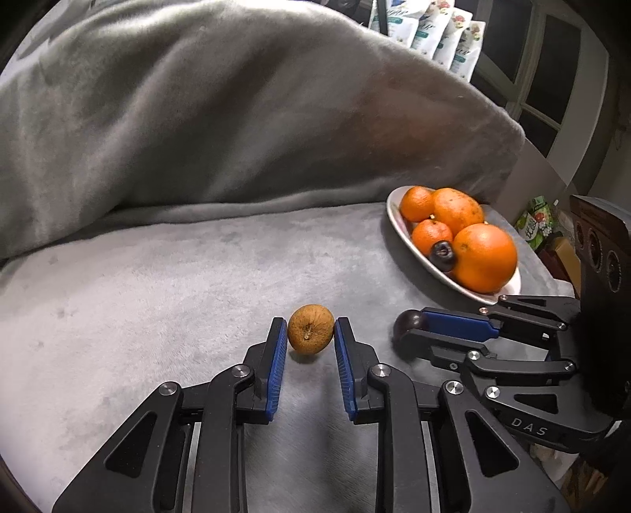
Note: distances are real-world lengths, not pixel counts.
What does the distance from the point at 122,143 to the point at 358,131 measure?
8.02 inches

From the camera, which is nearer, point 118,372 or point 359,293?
point 118,372

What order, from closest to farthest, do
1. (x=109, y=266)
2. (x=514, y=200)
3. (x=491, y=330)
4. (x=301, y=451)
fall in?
(x=301, y=451)
(x=491, y=330)
(x=109, y=266)
(x=514, y=200)

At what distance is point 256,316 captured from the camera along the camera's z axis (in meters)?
0.151

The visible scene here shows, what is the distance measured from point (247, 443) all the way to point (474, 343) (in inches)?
5.29

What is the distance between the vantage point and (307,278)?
0.593ft

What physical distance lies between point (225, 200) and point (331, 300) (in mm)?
140

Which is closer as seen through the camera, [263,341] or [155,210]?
[263,341]

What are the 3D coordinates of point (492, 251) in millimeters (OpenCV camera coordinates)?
(150, -8, 159)

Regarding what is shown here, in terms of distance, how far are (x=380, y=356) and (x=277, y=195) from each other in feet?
0.582

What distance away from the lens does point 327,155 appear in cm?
21.6

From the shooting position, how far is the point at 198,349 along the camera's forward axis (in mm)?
127

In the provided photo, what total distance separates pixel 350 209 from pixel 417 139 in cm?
12.0

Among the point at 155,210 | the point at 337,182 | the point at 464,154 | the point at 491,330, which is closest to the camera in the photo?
the point at 491,330

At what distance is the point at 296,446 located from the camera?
0.101m

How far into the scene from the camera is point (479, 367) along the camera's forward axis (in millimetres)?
89

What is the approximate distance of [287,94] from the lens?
163mm

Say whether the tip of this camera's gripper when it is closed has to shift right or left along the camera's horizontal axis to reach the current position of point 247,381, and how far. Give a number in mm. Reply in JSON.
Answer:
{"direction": "left", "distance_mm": 21}

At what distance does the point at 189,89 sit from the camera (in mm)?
122

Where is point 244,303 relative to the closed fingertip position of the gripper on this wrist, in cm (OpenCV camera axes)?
(-4.4, -0.7, 2.5)

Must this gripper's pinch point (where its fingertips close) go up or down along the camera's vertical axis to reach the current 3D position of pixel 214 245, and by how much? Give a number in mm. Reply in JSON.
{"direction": "up", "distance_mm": 48}

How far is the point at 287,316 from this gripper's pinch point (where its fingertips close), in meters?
0.029

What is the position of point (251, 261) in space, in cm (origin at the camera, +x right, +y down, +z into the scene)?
(-4.5, 0.0, 18.1)

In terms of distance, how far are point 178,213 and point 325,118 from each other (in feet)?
0.511

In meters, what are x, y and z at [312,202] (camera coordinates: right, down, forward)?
(0.002, -0.062, 0.251)

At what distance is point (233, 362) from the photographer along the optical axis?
0.127 metres
